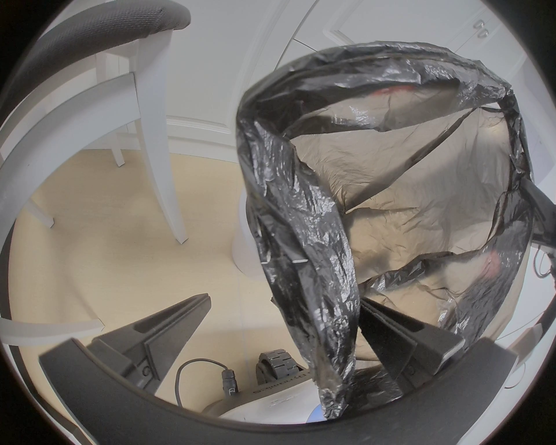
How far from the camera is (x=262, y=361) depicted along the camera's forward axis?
0.920 feet

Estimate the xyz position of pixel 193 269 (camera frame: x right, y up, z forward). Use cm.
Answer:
(-21.4, -11.8, 34.4)

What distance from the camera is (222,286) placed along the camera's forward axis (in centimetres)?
35.9

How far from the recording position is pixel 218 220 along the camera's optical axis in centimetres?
42.8

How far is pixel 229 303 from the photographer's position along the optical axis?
1.139 feet

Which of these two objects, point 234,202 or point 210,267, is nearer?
point 210,267

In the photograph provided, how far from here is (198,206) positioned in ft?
1.371

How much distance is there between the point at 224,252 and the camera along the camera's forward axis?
39.7cm

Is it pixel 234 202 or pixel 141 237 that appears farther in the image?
pixel 234 202

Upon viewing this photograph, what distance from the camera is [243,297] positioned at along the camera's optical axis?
0.369 meters

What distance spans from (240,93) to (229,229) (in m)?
0.382

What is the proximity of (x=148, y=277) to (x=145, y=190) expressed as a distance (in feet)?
0.846

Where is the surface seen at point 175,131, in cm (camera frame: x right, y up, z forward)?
(-31.7, 28.5, 36.6)

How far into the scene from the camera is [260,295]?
39.0 centimetres

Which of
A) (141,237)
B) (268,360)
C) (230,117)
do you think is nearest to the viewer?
(268,360)

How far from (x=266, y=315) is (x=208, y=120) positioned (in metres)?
0.580

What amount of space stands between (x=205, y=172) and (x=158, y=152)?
1.263ft

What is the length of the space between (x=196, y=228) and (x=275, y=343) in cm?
38.8

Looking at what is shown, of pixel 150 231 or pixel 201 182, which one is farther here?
pixel 201 182

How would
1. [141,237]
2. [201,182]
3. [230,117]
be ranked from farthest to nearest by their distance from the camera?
[201,182] > [230,117] > [141,237]

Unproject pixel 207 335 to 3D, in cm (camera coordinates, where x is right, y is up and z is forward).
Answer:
(-17.0, -27.2, 28.9)

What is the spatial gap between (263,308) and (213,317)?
132 millimetres

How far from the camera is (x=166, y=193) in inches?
7.07
